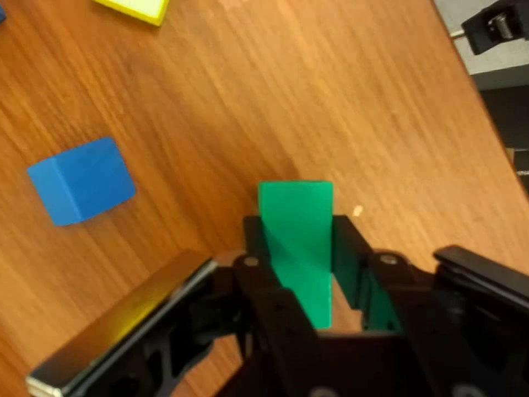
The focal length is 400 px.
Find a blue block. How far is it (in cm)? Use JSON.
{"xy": [81, 181], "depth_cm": 16.2}
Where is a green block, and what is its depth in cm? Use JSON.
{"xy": [295, 202], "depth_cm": 15.5}
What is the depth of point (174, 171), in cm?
18.0
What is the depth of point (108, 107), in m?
0.174
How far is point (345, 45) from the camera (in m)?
0.174
